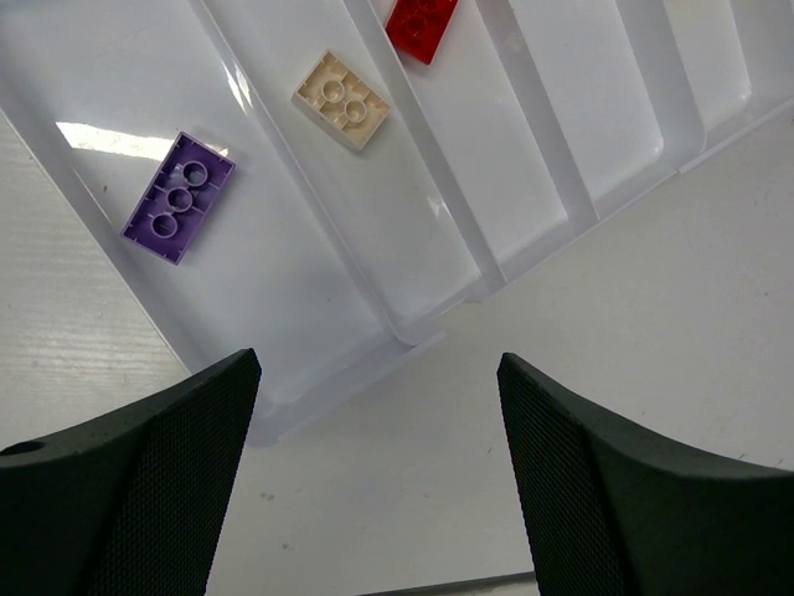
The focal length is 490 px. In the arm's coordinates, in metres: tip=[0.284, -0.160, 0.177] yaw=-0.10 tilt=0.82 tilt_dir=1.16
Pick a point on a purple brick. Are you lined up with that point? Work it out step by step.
Purple brick: at (175, 205)
Spot straight below the gripper: (306, 299)
Gap right in the image ~ -0.072 m
Gap up in the image ~ 0.055 m
Image right, in the arm's axes = (cos(yaw), sin(yaw)) = (cos(-0.10), sin(-0.10)) = (0.995, -0.100)
Image up, in the arm's axes = (-sin(yaw), cos(yaw)) = (0.100, 0.995)
Move = gap right * image right + gap up * image up = -0.072 * (0.995, -0.100) + 0.055 * (0.100, 0.995) = (-0.066, 0.062) m
New position = tip + move = (0.284, -0.160) + (-0.066, 0.062) = (0.218, -0.098) m
Length of the move = sqrt((-0.066)**2 + 0.062**2) = 0.091 m
Lined up (within 0.02 m)? 0.091 >= 0.02, so no
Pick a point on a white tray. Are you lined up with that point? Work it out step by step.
White tray: at (552, 111)
Spot straight below the gripper: (306, 299)
Gap right in the image ~ 0.156 m
Gap up in the image ~ 0.123 m
Image right, in the arm's axes = (cos(yaw), sin(yaw)) = (cos(-0.10), sin(-0.10)) = (0.995, -0.100)
Image up, in the arm's axes = (-sin(yaw), cos(yaw)) = (0.100, 0.995)
Move = gap right * image right + gap up * image up = 0.156 * (0.995, -0.100) + 0.123 * (0.100, 0.995) = (0.168, 0.107) m
New position = tip + move = (0.284, -0.160) + (0.168, 0.107) = (0.452, -0.053) m
Length of the move = sqrt(0.168**2 + 0.107**2) = 0.199 m
Lined up (within 0.02 m)? 0.199 >= 0.02, so no
